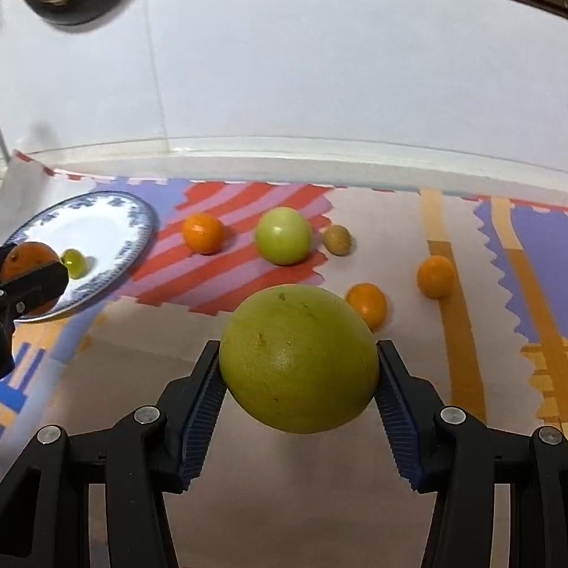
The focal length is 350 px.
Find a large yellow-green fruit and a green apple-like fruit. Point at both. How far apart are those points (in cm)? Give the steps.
Large yellow-green fruit: pixel (298, 359), depth ≈ 9.1 cm
Green apple-like fruit: pixel (282, 236), depth ≈ 28.9 cm
Offset across the image ≈ 4.5 cm
Depth offset = 28.9 − 9.1 = 19.8 cm
Total distance = √(offset across the image² + depth offset²) = √(4.5² + 19.8²) = 20.3 cm
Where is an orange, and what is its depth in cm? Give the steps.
Location: (364, 298)
Edge pixels: (354, 285), (384, 320)
Span in pixels = √((384 − 354)² + (320 − 285)²) = 46 px
True span ≈ 3.3 cm
Depth = focal length × true span / span in pixels = 350 × 3.3 / 46 = 25.1 cm
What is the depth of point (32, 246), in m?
0.147
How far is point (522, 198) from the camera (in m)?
0.355
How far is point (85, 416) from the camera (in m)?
0.191
